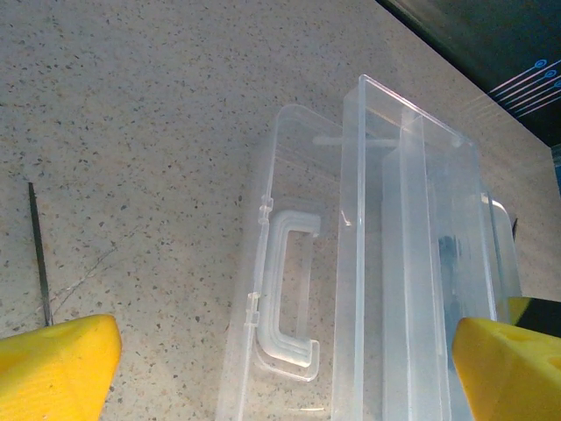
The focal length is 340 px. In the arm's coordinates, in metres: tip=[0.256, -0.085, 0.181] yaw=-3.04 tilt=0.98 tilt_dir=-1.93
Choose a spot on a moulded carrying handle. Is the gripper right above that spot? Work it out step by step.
Moulded carrying handle: at (301, 351)
Going straight down, the gripper lands at: (143, 335)
Gap right in the picture: about 0.124 m
Gap up in the picture: about -0.010 m
Picture right, in the arm's axes = (cos(yaw), sin(yaw)) = (cos(-3.04), sin(-3.04)) = (-0.995, -0.101)
Picture up, in the arm's axes = (-sin(yaw), cos(yaw)) = (0.101, -0.995)
Move = gap right * picture right + gap up * picture up = 0.124 * (-0.995, -0.101) + (-0.010) * (0.101, -0.995) = (-0.124, -0.003) m
Goal = tip + move = (0.256, -0.085) + (-0.124, -0.003) = (0.132, -0.088) m
Distance to move = sqrt((-0.124)^2 + (-0.003)^2) = 0.124 m
Lined up (within 0.02 m)? 0.124 >= 0.02, so no
